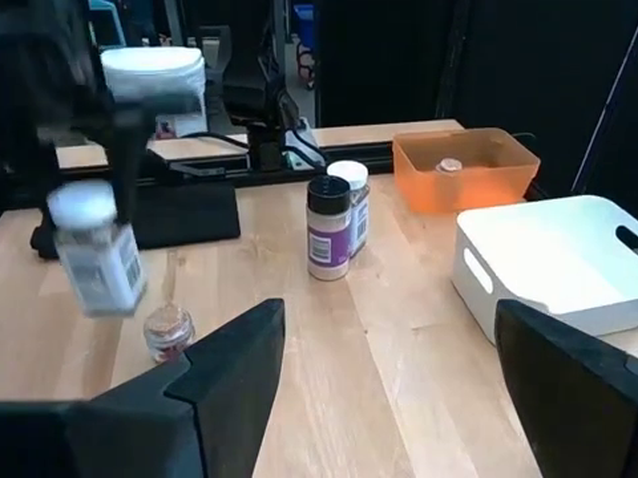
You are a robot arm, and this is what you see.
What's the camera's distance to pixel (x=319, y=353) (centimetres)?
Around 40.8 centimetres.
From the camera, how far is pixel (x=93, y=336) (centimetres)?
Around 43.2 centimetres.
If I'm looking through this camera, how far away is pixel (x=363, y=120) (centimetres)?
Around 141.1 centimetres.
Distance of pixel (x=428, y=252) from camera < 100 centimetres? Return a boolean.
True
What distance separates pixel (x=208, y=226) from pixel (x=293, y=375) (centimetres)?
Around 24.2 centimetres.
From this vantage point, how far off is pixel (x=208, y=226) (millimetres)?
Around 552 millimetres.
